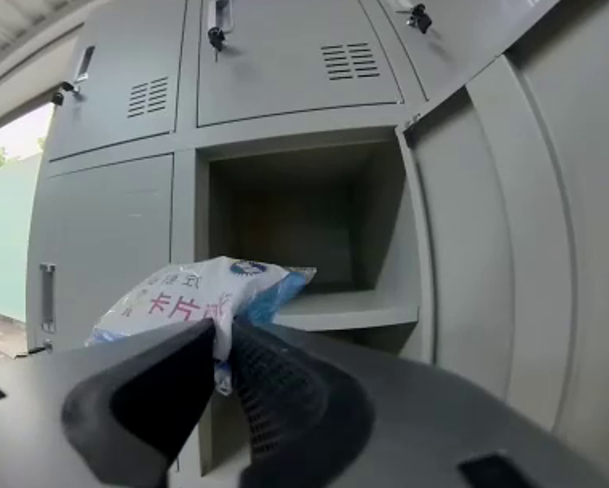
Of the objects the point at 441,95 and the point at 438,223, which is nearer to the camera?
the point at 441,95

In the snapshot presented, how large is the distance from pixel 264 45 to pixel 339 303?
15.61 inches

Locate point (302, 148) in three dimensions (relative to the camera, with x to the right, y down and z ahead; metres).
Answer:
(0.002, -0.114, 0.280)

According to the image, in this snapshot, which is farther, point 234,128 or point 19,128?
point 19,128

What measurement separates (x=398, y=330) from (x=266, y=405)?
13.20 inches

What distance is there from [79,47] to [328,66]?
52.6 centimetres

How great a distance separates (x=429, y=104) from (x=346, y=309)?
25.5cm

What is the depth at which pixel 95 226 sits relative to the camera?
0.793ft

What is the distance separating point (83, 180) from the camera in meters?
0.243

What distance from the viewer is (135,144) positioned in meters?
0.250

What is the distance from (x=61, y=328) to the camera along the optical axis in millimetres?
232

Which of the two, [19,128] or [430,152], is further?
[19,128]

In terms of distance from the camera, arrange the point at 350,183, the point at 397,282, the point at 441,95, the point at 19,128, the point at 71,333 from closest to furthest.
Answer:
the point at 441,95 < the point at 71,333 < the point at 397,282 < the point at 350,183 < the point at 19,128

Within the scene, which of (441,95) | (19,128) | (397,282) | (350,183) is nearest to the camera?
(441,95)

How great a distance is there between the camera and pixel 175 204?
0.819 feet

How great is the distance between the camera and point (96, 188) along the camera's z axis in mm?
244

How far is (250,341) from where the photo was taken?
4.01 inches

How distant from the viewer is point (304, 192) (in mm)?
655

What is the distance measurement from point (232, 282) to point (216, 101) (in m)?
0.250

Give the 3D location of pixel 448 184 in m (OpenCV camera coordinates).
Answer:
(0.144, -0.052, 0.233)

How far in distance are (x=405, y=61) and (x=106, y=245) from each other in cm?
46.5

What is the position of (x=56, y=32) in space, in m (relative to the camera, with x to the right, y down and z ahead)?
(-1.517, -1.348, 0.627)

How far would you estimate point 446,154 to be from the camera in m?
0.226
